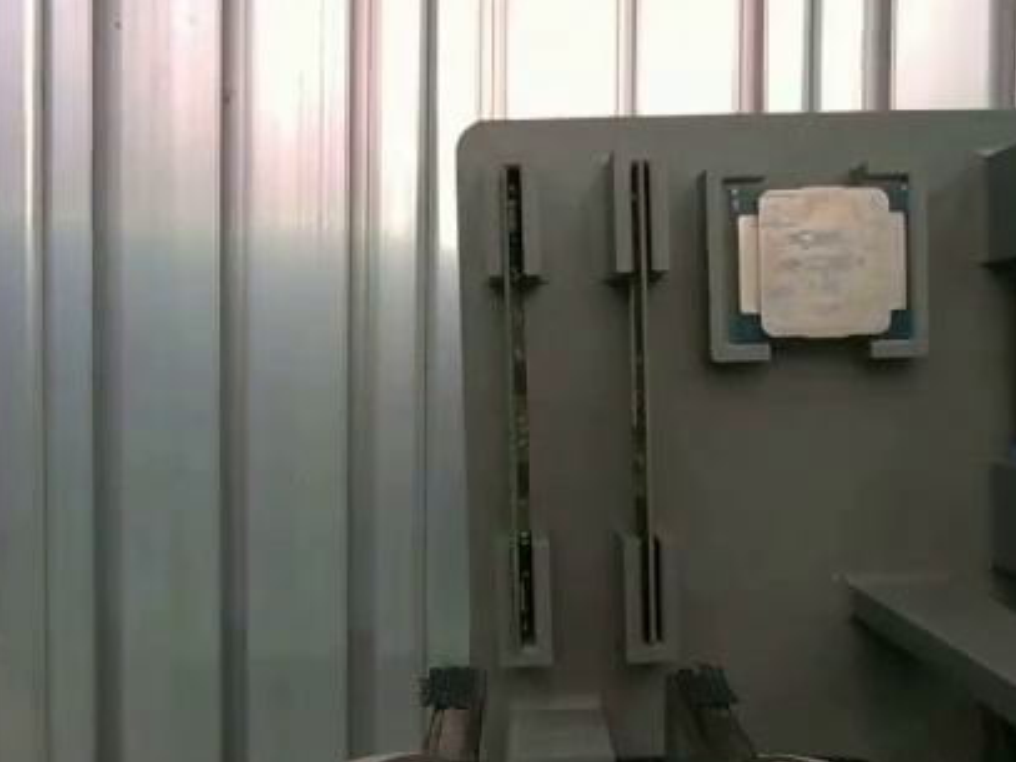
Input: Looking at the square silver processor chip at (825, 253), how wide is it?
Output: 4.8 centimetres
Input: Tell me the distance from the camera to the square silver processor chip at (825, 253).
Output: 28.4 centimetres
